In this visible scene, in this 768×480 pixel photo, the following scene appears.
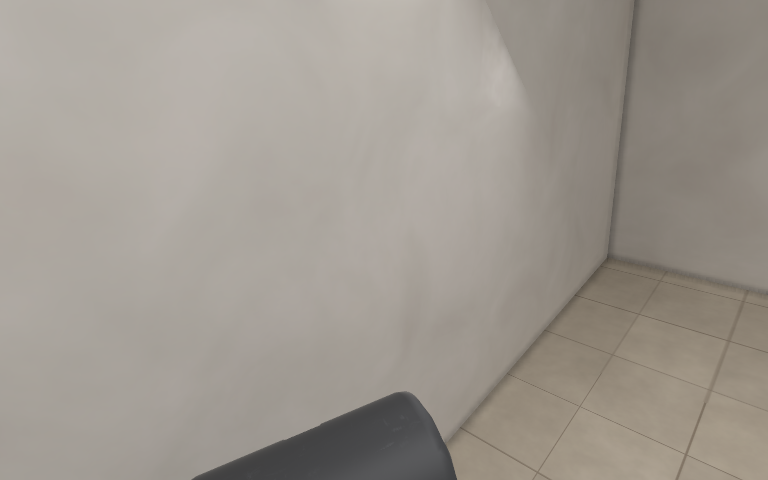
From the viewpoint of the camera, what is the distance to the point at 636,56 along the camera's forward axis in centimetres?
209.3

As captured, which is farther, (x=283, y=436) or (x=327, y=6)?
(x=283, y=436)

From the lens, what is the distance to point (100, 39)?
0.606 metres

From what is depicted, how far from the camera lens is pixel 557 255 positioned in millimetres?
2010

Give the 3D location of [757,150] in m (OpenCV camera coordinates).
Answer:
(1.586, -0.380, 1.933)

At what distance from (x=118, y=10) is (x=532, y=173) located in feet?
4.492

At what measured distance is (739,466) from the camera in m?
1.412

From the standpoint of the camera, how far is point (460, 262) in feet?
4.642

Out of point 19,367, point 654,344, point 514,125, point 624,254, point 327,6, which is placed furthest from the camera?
point 624,254

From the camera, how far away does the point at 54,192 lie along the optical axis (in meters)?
0.606

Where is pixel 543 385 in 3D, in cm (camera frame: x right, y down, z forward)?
(63.1, 57.6, 180.0)

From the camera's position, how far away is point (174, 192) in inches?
28.44

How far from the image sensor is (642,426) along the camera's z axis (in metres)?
1.580

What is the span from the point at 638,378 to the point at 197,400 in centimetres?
164.8

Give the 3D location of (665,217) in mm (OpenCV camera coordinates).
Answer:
(1416, -113, 2289)

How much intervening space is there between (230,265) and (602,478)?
1.340m

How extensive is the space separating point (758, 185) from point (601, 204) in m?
0.622

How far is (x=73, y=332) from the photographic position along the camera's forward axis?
0.661 meters

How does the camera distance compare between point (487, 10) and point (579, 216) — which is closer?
point (487, 10)

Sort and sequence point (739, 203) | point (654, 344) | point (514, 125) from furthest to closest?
point (739, 203), point (654, 344), point (514, 125)

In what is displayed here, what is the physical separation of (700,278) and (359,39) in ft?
7.287

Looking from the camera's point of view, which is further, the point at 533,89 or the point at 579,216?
the point at 579,216

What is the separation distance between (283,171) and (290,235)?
12.9cm
